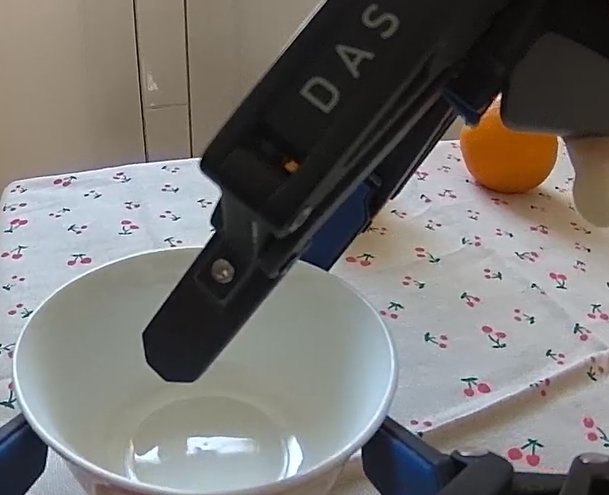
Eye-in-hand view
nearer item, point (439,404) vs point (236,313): point (236,313)
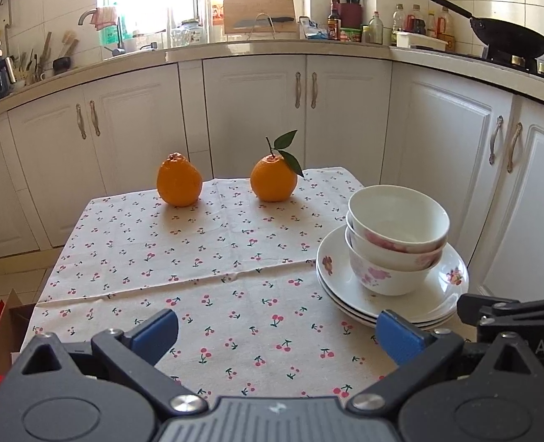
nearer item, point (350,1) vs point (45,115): point (45,115)
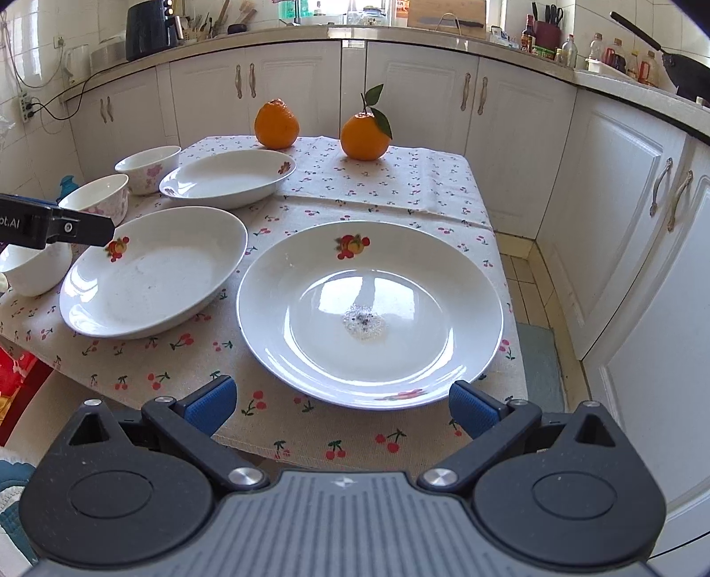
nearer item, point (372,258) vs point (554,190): point (372,258)
